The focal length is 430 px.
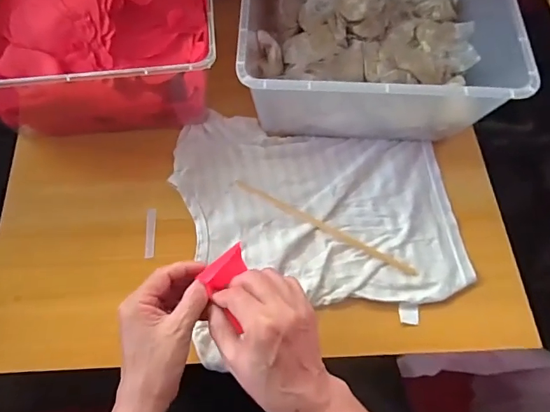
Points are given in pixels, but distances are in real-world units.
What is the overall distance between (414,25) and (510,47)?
0.443 feet

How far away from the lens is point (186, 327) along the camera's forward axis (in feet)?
1.230

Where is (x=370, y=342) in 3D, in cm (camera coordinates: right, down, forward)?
(9.8, 14.0, 48.1)

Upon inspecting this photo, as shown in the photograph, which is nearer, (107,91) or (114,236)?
(107,91)

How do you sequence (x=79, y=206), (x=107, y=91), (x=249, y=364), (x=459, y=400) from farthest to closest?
(x=459, y=400)
(x=79, y=206)
(x=107, y=91)
(x=249, y=364)

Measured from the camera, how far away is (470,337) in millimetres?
497

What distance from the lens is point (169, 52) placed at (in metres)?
0.500

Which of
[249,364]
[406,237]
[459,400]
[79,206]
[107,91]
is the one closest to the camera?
[249,364]

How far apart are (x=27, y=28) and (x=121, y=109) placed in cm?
16.0

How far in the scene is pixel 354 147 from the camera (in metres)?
0.562

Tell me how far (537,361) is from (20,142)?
0.823 meters

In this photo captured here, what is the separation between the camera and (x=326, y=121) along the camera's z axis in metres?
0.535

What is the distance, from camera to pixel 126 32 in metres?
0.483

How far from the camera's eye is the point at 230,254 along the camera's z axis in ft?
1.383

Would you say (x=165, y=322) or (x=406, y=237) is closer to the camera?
(x=165, y=322)

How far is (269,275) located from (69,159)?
35.8 centimetres

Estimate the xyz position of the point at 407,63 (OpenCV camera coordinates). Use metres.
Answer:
(0.163, -0.179, 0.536)

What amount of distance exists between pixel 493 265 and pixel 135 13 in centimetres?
50.3

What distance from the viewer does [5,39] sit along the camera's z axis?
49.9 cm

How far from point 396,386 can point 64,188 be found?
49.2 cm

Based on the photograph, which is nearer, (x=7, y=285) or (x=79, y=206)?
(x=7, y=285)

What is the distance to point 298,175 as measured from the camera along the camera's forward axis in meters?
0.541

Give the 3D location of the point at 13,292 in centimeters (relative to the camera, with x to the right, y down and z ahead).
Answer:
(-31.3, 10.1, 51.0)
